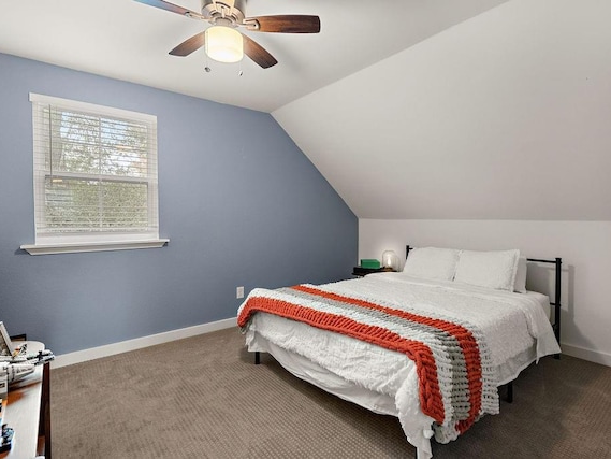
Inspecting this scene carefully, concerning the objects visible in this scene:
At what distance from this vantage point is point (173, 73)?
2.96 m

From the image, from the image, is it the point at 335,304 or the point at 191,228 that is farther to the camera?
the point at 191,228

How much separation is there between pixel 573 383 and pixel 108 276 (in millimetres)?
3723

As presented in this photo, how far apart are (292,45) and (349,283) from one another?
1967 millimetres

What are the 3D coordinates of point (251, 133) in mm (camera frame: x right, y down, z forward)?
(-584, -1048, 3921)

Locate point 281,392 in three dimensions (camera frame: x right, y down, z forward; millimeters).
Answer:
(-158, 1113, 2427)

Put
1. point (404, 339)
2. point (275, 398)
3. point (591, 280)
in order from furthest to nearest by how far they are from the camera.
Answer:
1. point (591, 280)
2. point (275, 398)
3. point (404, 339)

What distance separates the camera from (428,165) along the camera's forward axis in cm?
339

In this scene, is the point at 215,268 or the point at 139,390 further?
the point at 215,268

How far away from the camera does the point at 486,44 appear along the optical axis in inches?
86.2

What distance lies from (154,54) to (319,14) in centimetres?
130

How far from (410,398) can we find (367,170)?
9.24ft

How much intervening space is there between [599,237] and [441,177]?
4.48 ft

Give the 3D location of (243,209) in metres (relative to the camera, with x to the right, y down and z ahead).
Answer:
(-0.67, -0.22, 3.88)

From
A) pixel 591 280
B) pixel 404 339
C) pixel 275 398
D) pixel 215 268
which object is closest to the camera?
pixel 404 339

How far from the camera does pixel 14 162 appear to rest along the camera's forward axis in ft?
8.86

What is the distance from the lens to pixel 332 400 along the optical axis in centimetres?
231

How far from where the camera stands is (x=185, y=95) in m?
3.45

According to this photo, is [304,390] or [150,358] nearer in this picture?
[304,390]

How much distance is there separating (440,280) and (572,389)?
1267mm

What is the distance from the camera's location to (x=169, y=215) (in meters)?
3.40

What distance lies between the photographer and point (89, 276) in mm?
3013

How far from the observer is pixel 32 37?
2.41 metres
